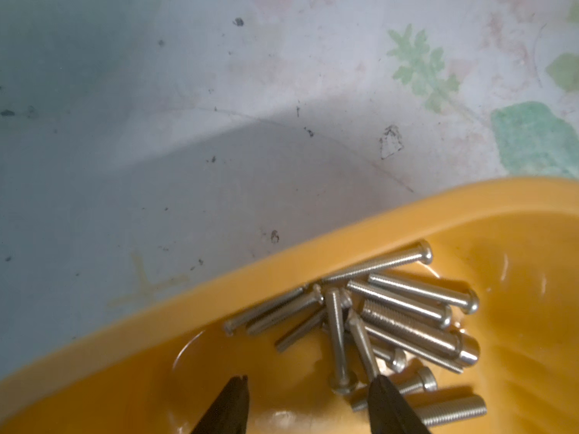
Query: Which is the far one, the spot at <379, 407> or the spot at <75, 284>?
Result: the spot at <75, 284>
Query: Which is the far one, the spot at <377, 383> or the spot at <430, 117>?
Result: the spot at <430, 117>
Query: Checking: how far is the spot at <346, 279> from my camera right now in centimetres?
Result: 10.0 centimetres
